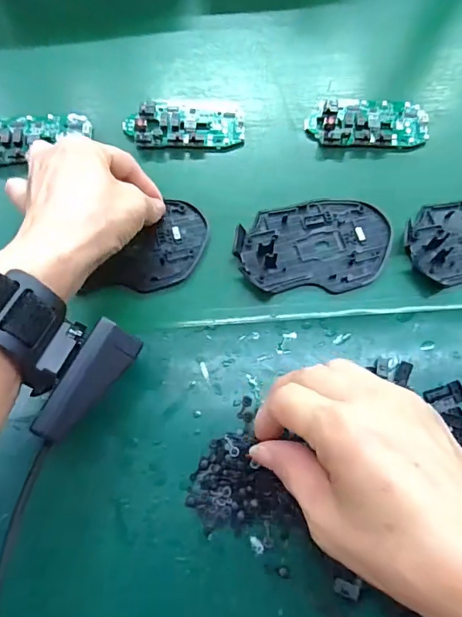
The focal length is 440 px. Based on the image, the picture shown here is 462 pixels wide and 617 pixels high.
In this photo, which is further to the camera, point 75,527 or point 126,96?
point 126,96

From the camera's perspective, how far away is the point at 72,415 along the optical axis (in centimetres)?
23.0

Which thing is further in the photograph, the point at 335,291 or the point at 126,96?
the point at 126,96

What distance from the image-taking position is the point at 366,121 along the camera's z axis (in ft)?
1.174

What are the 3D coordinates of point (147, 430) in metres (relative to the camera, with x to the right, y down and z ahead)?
(-0.053, 0.078, 0.281)

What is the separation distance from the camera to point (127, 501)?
0.271m

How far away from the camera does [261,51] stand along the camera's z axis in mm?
402

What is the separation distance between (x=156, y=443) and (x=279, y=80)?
316 millimetres

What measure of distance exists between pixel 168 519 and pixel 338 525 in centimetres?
12.3

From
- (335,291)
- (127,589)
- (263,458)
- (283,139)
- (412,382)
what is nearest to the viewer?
(263,458)

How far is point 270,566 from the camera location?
0.253 m

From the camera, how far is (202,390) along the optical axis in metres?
0.287

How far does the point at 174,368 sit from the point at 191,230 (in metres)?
0.104

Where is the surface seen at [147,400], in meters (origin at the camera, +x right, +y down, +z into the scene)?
(-0.055, 0.060, 0.288)

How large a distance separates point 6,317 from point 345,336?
204 mm

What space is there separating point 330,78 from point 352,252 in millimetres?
168

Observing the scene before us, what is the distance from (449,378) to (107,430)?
224mm

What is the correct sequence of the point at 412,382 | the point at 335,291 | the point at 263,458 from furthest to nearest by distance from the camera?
the point at 335,291, the point at 412,382, the point at 263,458

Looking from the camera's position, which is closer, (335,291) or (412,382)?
(412,382)

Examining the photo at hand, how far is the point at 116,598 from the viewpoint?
253mm

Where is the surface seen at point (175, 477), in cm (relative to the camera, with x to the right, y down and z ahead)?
(-3.4, 10.3, 26.9)

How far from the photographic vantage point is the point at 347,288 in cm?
31.4

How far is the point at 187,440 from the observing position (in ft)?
0.903
